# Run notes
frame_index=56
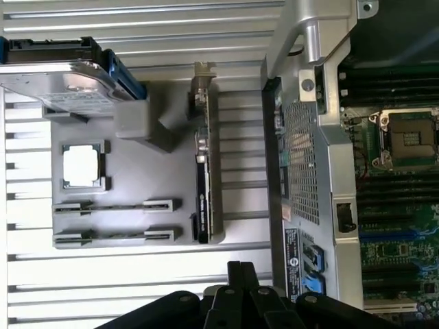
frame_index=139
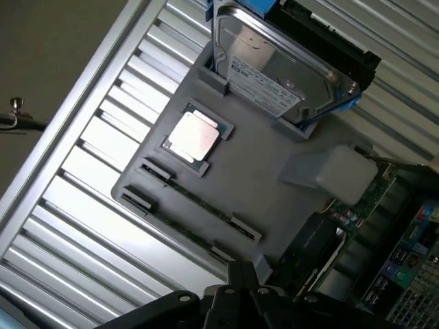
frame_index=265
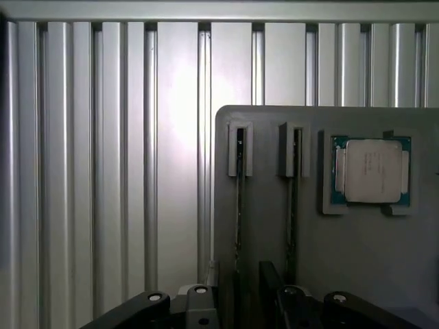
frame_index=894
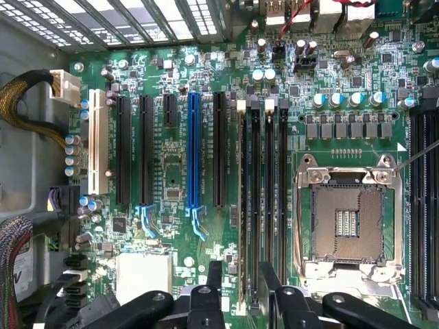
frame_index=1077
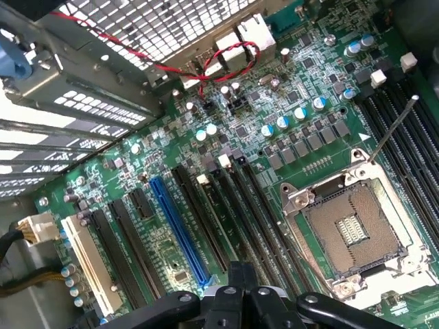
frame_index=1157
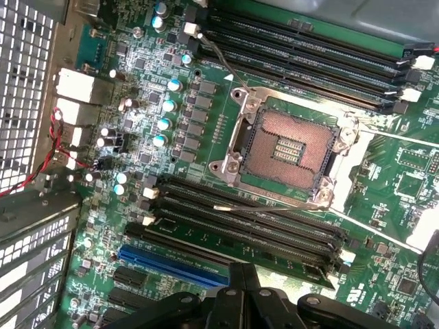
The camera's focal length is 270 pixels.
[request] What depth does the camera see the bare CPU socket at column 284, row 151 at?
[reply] roughly 19.9 cm
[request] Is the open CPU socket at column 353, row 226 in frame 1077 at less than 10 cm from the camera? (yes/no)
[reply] no
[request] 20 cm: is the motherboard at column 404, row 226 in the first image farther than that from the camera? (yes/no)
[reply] yes
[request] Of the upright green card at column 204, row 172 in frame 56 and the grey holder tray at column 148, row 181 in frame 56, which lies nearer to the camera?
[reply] the upright green card
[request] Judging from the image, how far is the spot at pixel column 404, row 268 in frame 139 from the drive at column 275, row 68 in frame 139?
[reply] roughly 23.4 cm
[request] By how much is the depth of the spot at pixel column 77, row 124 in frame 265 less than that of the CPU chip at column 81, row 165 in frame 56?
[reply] 13.3 cm
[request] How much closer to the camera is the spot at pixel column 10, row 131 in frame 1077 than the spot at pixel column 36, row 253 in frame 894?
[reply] 7.9 cm
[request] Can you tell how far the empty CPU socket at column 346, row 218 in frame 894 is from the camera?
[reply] roughly 20.1 cm
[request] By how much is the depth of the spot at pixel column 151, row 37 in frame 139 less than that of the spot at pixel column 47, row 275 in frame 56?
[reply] 4.6 cm
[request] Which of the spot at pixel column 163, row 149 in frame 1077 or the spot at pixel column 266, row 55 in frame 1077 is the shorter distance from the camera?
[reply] the spot at pixel column 266, row 55 in frame 1077
